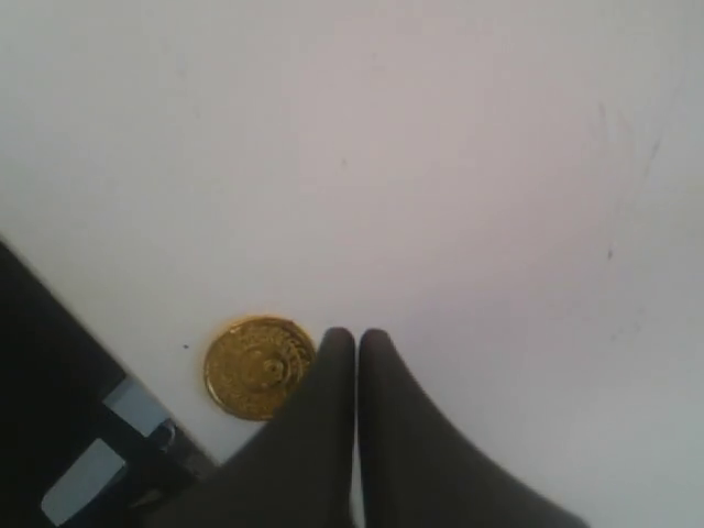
> I'd like the distance from the camera to the spot at pixel <689, 111>.
A: 0.169 meters
B: 0.097 meters
A
> Depth check: is the spot at pixel <196, 164> in front of the spot at pixel <240, 466> from the camera's point of view?
A: Yes
B: No
B
> Tell me the distance from the viewpoint to the spot at pixel <545, 325>.
A: 0.282 meters
B: 0.175 meters
B
> Looking at this photo, would you say the spot at pixel <685, 26> is nearer to the camera than the spot at pixel <664, 484>?
A: Yes
B: No
A
> If I'm looking through this camera, how far away is the spot at pixel <294, 354>?
A: 0.248 meters
B: 0.165 meters
B
